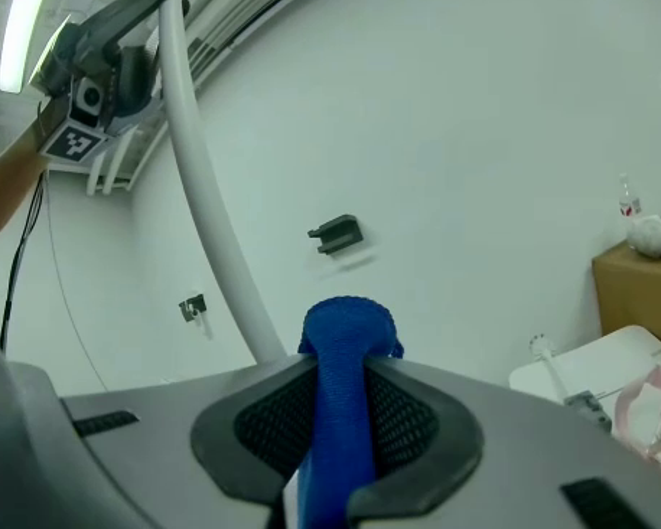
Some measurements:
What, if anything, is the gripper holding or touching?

A blue fabric item.

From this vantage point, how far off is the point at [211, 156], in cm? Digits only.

121.3

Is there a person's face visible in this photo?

No, there is not.

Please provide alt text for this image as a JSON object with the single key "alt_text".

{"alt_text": "View from a gripper in a room with pale walls, with a blue fabric item between its dark jaws and a cardboard-coloured box at the right."}

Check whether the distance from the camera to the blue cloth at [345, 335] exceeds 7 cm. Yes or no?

yes

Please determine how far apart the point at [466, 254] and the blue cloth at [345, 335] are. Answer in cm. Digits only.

71.9

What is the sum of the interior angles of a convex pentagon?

The interior angles of a convex pentagon sum to 540 degrees.

